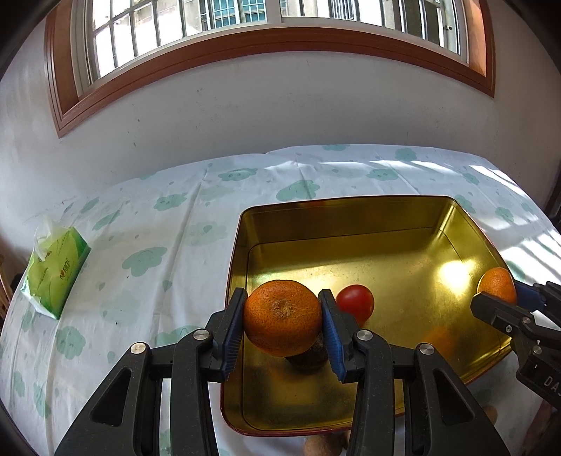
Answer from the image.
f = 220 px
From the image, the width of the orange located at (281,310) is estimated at 0.04m.
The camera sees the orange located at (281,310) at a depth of 0.09m.
